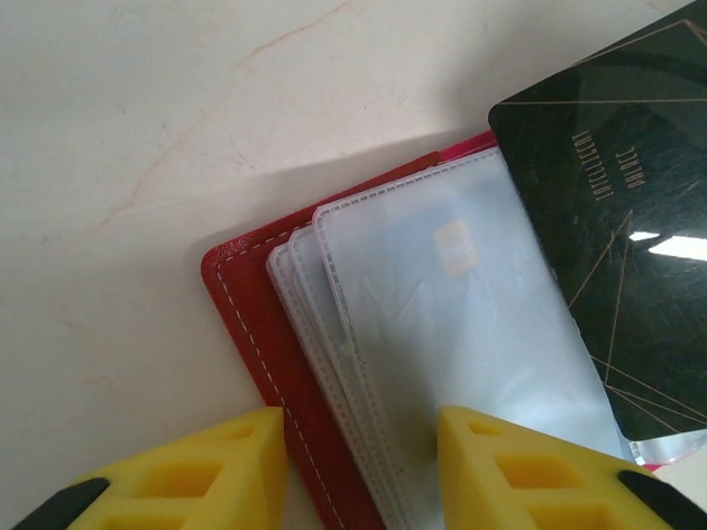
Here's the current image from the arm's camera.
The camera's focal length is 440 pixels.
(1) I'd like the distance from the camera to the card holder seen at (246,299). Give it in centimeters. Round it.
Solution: approx. 9 cm
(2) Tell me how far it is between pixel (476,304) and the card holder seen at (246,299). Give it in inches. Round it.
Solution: approx. 2 in
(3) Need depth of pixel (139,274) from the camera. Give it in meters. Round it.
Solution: approx. 0.09 m
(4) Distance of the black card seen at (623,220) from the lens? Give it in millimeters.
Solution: approx. 90 mm
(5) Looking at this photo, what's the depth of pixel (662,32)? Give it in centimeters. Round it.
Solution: approx. 8 cm
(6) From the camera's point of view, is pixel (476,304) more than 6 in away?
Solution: no
